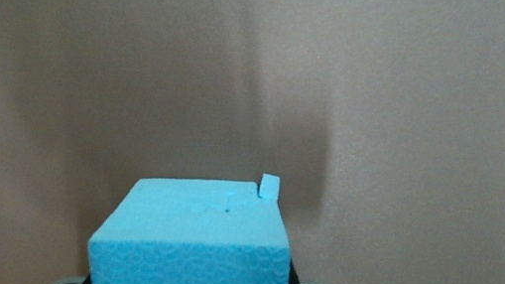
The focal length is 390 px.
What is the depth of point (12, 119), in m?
0.17
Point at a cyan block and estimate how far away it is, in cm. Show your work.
Position in the image: (189, 260)
Edge pixels: (91, 272), (288, 267)
Apparent size = √((288 - 91)² + (272 - 267)²) = 197 px
True size ≈ 5.5 cm
Distance from the camera = focal length × true size / apparent size = 390 × 5.5 / 197 = 10.9 cm
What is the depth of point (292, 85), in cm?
15.9
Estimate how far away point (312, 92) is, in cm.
15.9
